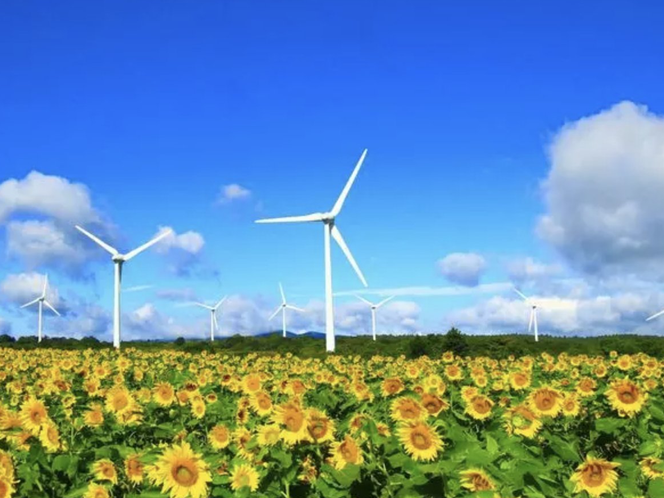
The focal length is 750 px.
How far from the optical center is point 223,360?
27893mm

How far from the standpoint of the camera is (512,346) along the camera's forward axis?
4098 cm

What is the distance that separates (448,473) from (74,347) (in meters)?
51.5

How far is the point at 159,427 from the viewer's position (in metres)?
8.06

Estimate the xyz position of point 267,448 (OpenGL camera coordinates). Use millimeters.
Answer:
(-486, -1497, -5633)

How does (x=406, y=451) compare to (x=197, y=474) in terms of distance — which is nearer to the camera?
(x=197, y=474)

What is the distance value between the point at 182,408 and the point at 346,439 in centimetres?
412

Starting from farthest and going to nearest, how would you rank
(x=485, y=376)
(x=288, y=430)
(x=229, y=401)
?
(x=485, y=376), (x=229, y=401), (x=288, y=430)

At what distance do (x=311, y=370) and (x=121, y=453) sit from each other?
12.3 metres

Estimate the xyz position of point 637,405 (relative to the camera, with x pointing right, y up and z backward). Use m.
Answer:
(3.18, -1.63, -7.88)

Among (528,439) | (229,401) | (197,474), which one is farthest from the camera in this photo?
(229,401)

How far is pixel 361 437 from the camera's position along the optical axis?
6.21 metres

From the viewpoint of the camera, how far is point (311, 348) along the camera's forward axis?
46928mm

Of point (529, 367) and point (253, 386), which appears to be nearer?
point (253, 386)

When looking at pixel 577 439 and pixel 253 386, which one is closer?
pixel 577 439

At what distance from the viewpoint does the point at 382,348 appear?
136 feet

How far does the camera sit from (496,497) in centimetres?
394

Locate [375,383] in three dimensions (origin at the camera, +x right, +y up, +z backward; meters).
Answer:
(0.70, -2.17, -12.10)

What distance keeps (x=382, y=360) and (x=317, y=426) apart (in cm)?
2274

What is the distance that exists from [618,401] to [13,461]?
5.91 meters

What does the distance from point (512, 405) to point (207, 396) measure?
13.2ft

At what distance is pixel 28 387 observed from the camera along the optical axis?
43.0 feet

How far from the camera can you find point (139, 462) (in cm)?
593
